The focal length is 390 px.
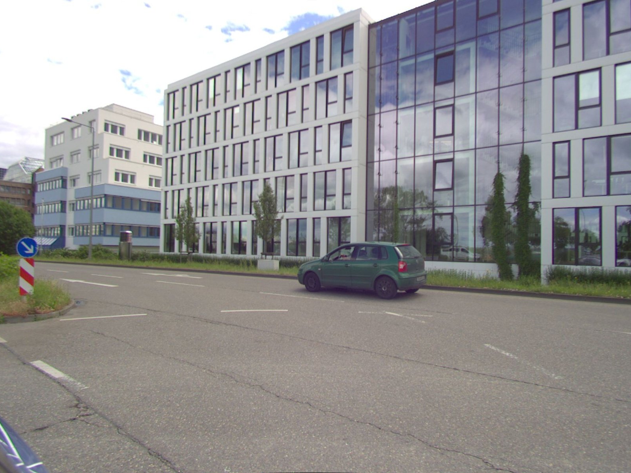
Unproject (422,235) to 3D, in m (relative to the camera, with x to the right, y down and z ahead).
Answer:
(8.52, -0.04, 31.34)

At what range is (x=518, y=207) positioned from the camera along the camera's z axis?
23.2 metres

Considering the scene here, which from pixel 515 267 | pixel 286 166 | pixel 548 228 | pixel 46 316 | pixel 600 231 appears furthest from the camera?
pixel 286 166

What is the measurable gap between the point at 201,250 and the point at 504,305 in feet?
110

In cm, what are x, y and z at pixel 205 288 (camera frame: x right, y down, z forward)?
(-357, 165, 1277)

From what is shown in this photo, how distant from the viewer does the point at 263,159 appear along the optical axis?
34.1 meters

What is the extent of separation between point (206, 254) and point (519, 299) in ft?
107

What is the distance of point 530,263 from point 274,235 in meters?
15.9

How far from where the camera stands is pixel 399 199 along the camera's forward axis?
2827cm

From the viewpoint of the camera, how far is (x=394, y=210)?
27.9m

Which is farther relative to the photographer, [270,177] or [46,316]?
[270,177]

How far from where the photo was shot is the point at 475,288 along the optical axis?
11.1 meters

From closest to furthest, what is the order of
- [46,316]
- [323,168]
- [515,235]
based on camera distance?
[46,316] → [515,235] → [323,168]

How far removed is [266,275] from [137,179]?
156ft

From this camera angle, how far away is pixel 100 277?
56.7 feet

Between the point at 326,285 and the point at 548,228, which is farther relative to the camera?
the point at 548,228

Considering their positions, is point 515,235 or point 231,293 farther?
point 515,235

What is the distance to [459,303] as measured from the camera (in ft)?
30.8

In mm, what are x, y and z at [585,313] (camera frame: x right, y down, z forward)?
(5362, 1482, 7852)

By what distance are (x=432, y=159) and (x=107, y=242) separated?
145ft

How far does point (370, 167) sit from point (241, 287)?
19165mm

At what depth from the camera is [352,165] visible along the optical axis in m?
28.7

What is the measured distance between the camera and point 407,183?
29.9 metres
